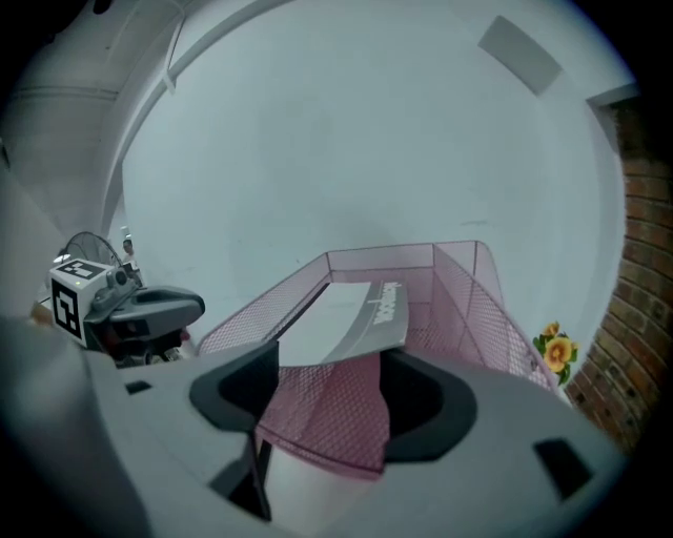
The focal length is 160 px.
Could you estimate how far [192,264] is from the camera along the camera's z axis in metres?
0.563

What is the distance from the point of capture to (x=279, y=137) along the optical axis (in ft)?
1.080

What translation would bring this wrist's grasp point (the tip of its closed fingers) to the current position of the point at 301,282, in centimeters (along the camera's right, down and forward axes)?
(-4.8, -3.0, 15.9)

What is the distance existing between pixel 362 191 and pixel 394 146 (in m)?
0.127

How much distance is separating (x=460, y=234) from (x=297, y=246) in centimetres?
41.1

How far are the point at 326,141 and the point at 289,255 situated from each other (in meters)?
0.309

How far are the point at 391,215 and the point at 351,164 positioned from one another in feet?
0.489

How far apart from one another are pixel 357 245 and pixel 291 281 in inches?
7.78

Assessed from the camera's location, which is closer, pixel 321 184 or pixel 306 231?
pixel 321 184

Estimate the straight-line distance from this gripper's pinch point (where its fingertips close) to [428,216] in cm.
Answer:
35.2

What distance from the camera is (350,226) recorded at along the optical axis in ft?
1.214

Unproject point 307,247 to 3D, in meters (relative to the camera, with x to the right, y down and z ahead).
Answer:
(-0.069, -0.056, 0.414)

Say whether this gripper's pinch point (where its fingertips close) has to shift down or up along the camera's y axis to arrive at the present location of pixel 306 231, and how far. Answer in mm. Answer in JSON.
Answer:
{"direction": "up", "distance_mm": 149}

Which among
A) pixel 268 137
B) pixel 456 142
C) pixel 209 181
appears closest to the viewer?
pixel 456 142

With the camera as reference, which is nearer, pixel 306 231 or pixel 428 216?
pixel 428 216

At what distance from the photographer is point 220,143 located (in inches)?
14.24

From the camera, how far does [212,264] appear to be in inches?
20.77

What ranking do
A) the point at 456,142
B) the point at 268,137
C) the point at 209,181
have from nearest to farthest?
the point at 456,142 < the point at 268,137 < the point at 209,181

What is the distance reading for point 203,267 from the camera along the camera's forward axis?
54.9 cm

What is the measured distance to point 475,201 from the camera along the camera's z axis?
0.277 metres

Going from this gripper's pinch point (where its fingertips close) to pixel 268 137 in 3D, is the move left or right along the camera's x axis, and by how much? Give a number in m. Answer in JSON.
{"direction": "left", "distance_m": 0.166}

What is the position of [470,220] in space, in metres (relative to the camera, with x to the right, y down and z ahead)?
(0.319, -0.114, 0.294)

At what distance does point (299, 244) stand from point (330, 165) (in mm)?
213

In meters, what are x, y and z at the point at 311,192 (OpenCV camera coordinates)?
(-0.054, -0.186, 0.364)

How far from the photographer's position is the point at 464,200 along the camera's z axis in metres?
0.285

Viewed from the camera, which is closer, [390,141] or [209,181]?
[390,141]

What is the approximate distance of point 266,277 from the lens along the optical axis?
0.481m
